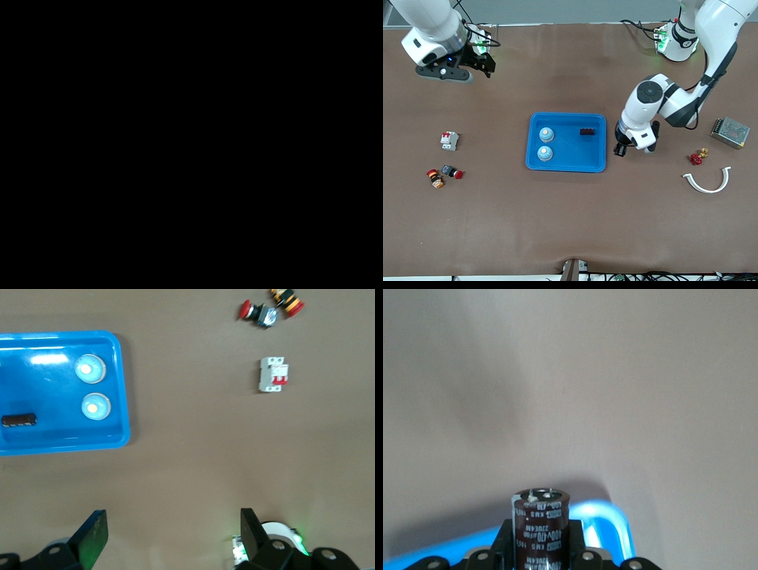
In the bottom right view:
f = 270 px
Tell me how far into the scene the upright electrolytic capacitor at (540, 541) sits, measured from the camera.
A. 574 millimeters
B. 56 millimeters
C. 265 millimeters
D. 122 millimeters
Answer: D. 122 millimeters
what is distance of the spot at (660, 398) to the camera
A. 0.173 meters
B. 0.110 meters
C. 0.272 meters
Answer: C. 0.272 meters
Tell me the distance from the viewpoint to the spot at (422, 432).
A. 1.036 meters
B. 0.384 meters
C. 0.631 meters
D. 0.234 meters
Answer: D. 0.234 meters
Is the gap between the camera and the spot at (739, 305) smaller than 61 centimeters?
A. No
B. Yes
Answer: B. Yes
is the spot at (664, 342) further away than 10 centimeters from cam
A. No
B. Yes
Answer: B. Yes
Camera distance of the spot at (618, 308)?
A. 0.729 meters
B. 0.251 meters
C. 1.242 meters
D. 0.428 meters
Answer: B. 0.251 meters
